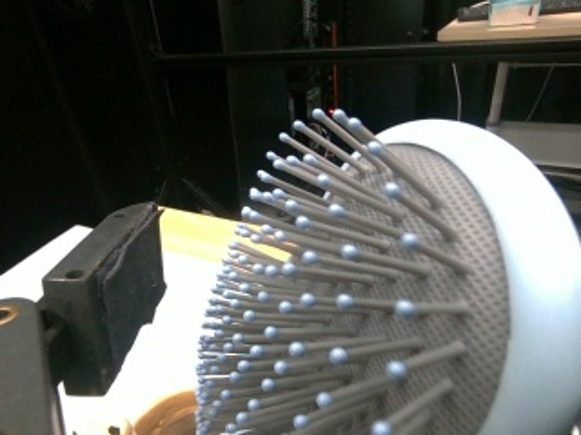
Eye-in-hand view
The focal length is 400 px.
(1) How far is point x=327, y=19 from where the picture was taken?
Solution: Roughly 1.77 m.
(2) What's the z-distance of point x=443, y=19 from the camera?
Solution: Roughly 1.48 m.
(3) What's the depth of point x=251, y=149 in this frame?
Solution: Roughly 1.41 m.
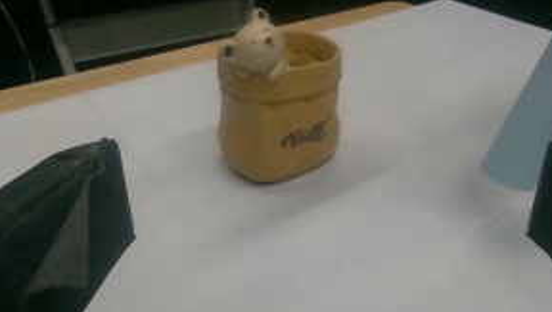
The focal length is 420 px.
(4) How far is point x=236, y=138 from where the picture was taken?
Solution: Roughly 0.27 m.
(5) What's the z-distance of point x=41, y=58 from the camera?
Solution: Roughly 1.56 m.
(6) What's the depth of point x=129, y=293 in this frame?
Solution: Roughly 0.21 m.
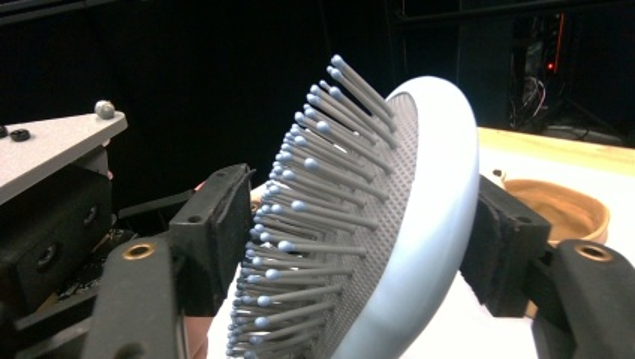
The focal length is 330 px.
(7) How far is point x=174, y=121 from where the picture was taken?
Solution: Roughly 1.06 m.
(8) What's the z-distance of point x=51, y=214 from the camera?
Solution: Roughly 0.09 m.
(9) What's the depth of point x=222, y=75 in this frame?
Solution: Roughly 1.10 m.
